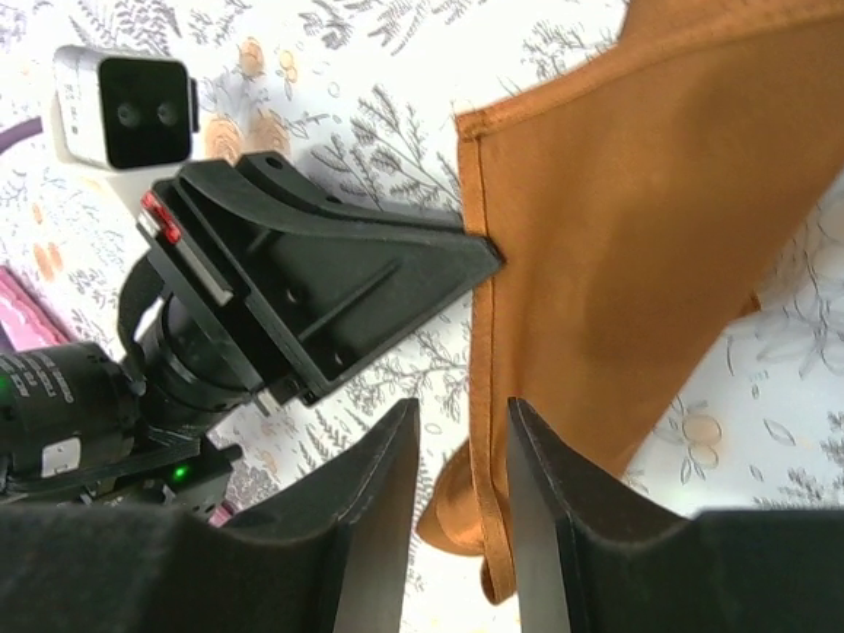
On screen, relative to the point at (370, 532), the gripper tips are higher.
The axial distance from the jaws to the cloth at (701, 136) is 5.5 cm.
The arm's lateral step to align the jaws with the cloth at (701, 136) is 6.3 cm to the right.
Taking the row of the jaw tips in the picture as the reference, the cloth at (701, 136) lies above it.
